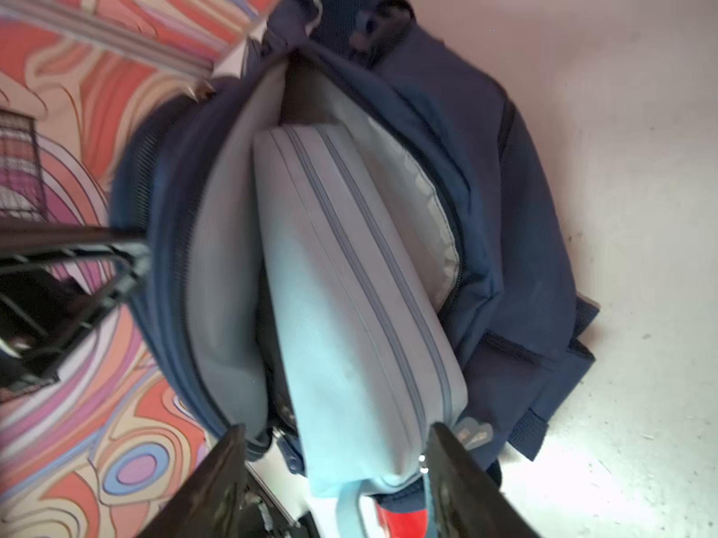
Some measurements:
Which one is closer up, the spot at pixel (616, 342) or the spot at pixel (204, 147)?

spot at pixel (204, 147)

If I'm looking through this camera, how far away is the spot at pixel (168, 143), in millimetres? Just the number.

123

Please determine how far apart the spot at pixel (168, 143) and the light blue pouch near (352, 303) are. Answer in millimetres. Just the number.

106

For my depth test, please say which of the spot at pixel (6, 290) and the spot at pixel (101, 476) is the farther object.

spot at pixel (101, 476)

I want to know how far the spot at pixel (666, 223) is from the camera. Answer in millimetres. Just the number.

174

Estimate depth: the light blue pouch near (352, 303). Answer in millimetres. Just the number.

149

